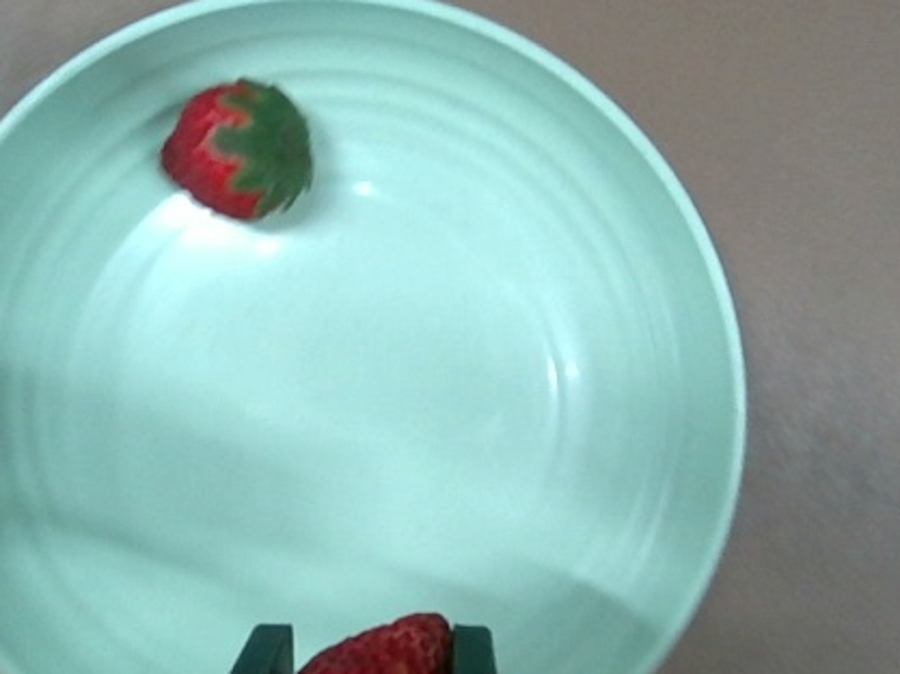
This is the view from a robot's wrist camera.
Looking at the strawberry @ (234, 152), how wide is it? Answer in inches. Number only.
1.2

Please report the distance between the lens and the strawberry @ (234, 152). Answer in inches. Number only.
7.1

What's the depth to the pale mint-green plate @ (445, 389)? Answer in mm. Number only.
217

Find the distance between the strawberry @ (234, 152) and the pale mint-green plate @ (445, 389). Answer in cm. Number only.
7.8

